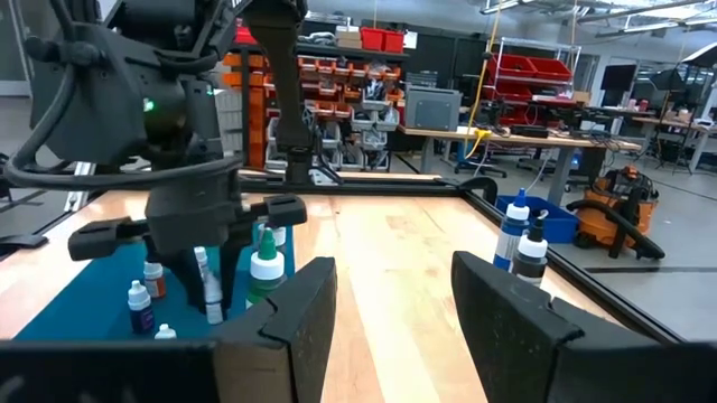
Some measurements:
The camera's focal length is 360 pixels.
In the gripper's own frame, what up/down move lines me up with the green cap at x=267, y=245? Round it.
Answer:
In the end effector's frame, the vertical correction needed to align with the green cap at x=267, y=245 is 0.08 m down.
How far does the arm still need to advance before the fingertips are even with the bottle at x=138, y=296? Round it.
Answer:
Measured along the approach axis, the fingertips are short of the bottle at x=138, y=296 by 0.18 m.
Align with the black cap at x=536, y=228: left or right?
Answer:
To reach the black cap at x=536, y=228, the hand has to go right.
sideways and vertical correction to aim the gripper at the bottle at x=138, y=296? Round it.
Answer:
To center the bottle at x=138, y=296 on the tool axis, the gripper moves 0.21 m to the left and 0.14 m down.
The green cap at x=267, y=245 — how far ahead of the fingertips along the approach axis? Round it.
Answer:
The forward offset of the green cap at x=267, y=245 from the gripper's fingertips along the approach axis is 0.17 m.
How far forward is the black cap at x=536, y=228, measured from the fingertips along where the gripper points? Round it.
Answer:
To be level with the black cap at x=536, y=228, the gripper must still advance 0.25 m.
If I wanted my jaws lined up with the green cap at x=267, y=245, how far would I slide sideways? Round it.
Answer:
The lateral offset of the green cap at x=267, y=245 from the gripper fingertips is 0.09 m to the left.
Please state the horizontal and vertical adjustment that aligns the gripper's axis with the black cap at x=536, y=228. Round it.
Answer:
The sideways and vertical offset from the gripper's axis to the black cap at x=536, y=228 is 0.18 m to the right and 0.10 m down.
